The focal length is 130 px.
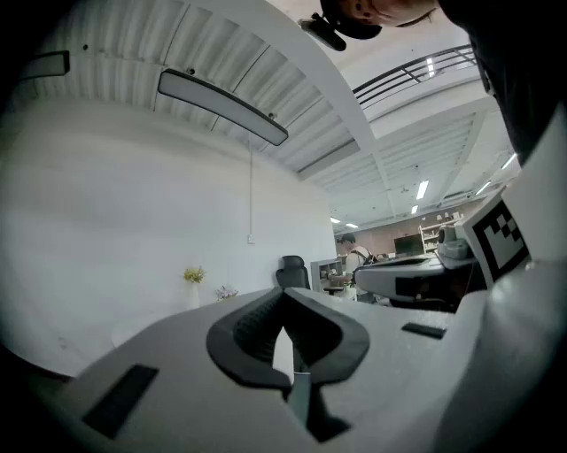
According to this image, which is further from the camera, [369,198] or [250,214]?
[369,198]

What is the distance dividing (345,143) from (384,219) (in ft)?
16.709

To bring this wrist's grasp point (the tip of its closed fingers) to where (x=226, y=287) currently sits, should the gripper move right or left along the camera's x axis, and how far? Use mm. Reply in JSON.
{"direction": "left", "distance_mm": 412}

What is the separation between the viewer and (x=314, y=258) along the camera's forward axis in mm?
2038

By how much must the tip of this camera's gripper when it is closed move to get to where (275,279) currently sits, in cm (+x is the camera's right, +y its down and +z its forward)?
(-9.1, 55.3, 132.5)

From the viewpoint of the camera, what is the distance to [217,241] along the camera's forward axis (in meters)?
1.091

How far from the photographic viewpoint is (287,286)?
133.8cm

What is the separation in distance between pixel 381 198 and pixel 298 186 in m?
3.089

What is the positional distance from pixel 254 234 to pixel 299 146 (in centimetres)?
137.5

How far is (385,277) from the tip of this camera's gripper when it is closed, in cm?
9.7

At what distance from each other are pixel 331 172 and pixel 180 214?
2.412 m

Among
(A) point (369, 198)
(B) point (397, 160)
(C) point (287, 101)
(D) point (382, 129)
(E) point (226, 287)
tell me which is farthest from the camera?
(A) point (369, 198)

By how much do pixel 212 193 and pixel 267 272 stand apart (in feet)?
3.208

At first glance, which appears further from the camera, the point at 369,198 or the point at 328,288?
the point at 369,198

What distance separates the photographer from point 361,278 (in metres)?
0.141

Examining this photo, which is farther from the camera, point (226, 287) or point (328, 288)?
point (328, 288)

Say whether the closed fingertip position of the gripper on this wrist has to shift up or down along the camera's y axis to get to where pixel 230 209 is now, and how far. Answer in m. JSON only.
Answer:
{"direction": "up", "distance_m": 0.212}

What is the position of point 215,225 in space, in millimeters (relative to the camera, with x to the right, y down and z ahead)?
(-602, -2, 1114)

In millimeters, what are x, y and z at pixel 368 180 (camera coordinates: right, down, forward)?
(1924, -1013, 2651)

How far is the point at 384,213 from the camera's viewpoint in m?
4.984

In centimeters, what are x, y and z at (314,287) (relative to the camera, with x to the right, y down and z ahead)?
(45.0, 88.1, 177.0)

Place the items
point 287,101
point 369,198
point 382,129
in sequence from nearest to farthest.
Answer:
point 287,101 < point 382,129 < point 369,198

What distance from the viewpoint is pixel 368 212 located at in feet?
15.794

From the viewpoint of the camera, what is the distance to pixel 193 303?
0.711 metres

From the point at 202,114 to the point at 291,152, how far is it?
1.279 metres

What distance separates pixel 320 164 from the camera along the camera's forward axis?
2032mm

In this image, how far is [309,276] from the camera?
1.844 metres
